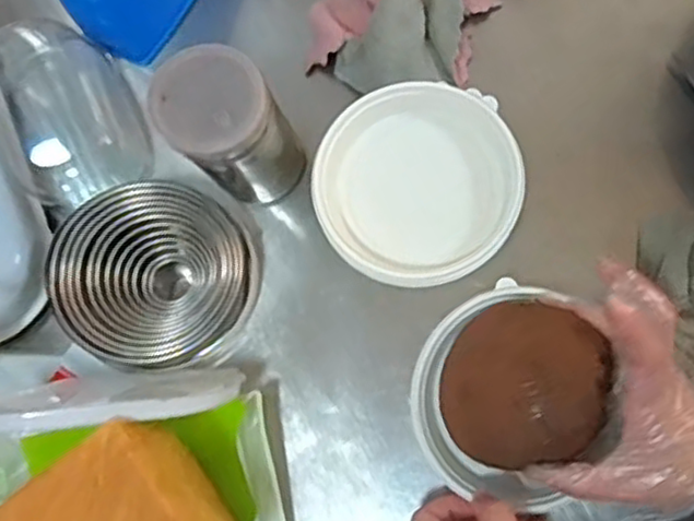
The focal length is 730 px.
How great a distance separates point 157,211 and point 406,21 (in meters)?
0.21

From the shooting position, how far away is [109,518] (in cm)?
41.2

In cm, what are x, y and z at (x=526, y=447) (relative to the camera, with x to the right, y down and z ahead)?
(10.5, 10.8, 40.8)

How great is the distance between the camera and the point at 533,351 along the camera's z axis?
0.41 metres

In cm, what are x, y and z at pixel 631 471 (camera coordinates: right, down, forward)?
(16.1, 11.9, 38.9)

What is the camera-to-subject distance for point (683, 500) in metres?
0.39

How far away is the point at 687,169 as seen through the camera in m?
0.49

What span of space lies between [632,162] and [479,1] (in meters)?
0.17

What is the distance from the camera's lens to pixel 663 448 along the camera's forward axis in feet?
1.25

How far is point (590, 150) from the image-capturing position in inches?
20.33

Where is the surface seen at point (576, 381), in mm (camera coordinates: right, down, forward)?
(133, 70, 401)

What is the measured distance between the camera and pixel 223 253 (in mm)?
496

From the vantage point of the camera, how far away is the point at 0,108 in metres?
0.56

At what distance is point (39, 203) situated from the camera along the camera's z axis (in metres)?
0.55
